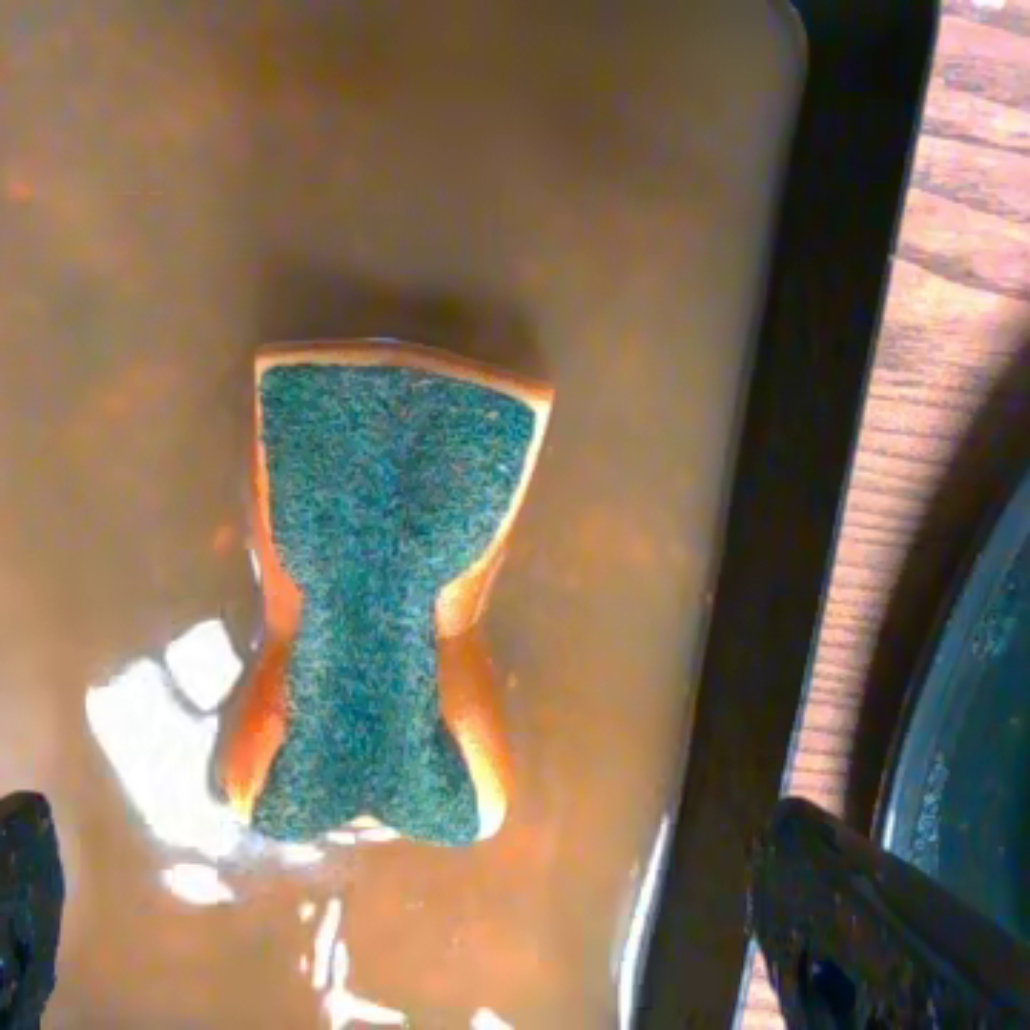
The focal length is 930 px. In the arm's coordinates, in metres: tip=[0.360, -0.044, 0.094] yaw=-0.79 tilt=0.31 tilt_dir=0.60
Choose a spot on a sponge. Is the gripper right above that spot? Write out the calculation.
Sponge: at (396, 430)
Going straight down, the gripper lands at: (381, 647)
Error right in the image ≈ 0.003 m
Error up in the image ≈ 0.038 m
Image right, in the arm's axes = (cos(yaw), sin(yaw)) = (cos(-0.79), sin(-0.79)) = (0.704, -0.710)
Image up, in the arm's axes = (-sin(yaw), cos(yaw)) = (0.710, 0.704)
Move = error right × image right + error up × image up = 0.003 × (0.704, -0.710) + 0.038 × (0.710, 0.704) = (0.029, 0.025) m
Goal = tip + move = (0.360, -0.044) + (0.029, 0.025) = (0.389, -0.019) m
Length of the move = √(0.029² + 0.025²) = 0.038 m
Lined up (within 0.02 m)? 0.038 ≥ 0.02, so no
